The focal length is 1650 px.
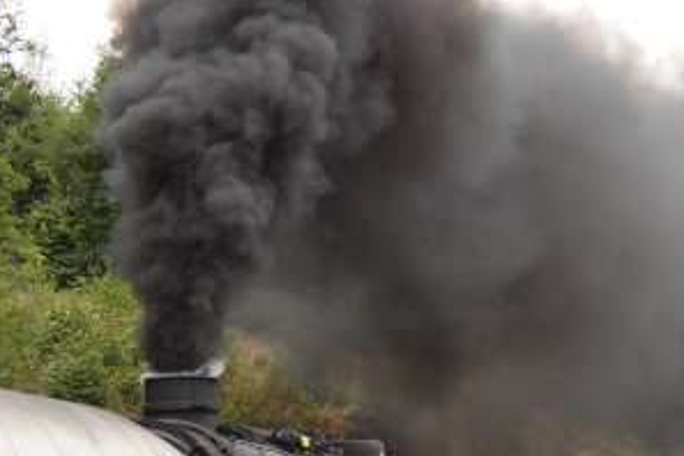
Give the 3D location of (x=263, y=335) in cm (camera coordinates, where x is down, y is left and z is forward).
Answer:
(179, 131, 2773)

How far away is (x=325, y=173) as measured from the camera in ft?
67.3

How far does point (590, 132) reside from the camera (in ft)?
73.6

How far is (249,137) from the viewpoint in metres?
17.5

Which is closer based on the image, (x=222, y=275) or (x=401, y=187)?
(x=222, y=275)

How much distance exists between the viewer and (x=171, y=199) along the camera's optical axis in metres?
17.0

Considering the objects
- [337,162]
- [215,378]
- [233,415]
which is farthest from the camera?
[233,415]

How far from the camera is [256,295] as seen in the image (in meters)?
25.3

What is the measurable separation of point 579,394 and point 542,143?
5.09m

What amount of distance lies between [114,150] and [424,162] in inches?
213

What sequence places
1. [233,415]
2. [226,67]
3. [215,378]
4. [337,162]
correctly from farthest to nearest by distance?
[233,415]
[337,162]
[226,67]
[215,378]

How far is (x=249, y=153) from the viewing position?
1747 centimetres

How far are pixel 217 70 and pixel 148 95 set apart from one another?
82 cm

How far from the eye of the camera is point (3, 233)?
3390 centimetres

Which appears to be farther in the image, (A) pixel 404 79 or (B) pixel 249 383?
(B) pixel 249 383

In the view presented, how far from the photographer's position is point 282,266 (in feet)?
71.6

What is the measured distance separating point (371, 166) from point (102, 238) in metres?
16.8

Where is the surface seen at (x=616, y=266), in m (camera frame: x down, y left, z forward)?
(0.52, -3.82, 22.91)

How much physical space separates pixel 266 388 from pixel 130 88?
397 inches

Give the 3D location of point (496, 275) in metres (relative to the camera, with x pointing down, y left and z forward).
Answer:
(0.66, -2.16, 23.11)

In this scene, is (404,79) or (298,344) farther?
(298,344)

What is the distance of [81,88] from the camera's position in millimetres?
43942

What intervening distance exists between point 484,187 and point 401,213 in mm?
1181
